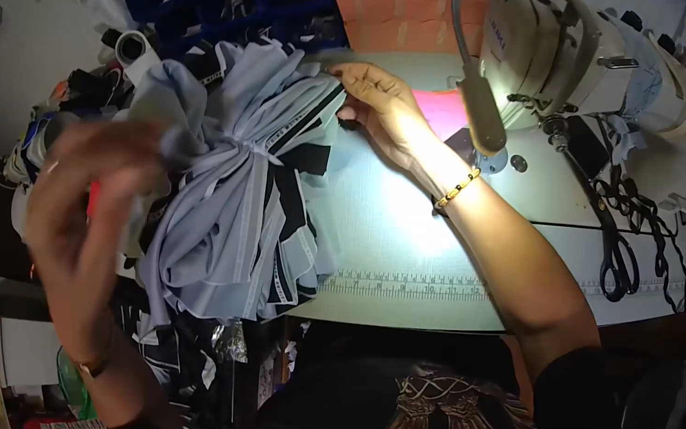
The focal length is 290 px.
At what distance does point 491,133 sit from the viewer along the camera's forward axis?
0.142 meters

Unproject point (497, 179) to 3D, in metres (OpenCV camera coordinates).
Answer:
(0.185, -0.044, 0.302)

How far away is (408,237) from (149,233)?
25.1 cm

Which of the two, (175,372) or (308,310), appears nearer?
(308,310)

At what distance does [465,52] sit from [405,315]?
0.806 feet

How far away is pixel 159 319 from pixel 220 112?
0.172m

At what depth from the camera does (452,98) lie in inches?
13.71

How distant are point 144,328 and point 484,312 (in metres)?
0.704

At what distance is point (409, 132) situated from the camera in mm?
261

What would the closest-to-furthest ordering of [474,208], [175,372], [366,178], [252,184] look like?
[252,184] < [474,208] < [366,178] < [175,372]

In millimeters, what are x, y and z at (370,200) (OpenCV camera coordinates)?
(31, -16, 324)

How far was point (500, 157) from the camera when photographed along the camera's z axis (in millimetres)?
308

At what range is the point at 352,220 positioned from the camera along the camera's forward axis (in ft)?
1.056

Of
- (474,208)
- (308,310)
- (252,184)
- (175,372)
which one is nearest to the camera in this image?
(252,184)

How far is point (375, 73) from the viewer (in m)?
0.271

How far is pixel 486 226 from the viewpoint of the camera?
23.8cm

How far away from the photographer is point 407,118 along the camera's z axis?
0.258 metres

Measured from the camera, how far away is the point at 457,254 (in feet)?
0.945

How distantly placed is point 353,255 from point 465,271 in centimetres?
12.5

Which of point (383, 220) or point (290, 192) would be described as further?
point (383, 220)

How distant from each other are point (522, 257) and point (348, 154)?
0.741ft

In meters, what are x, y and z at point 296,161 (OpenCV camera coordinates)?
(-0.041, -0.047, 0.249)
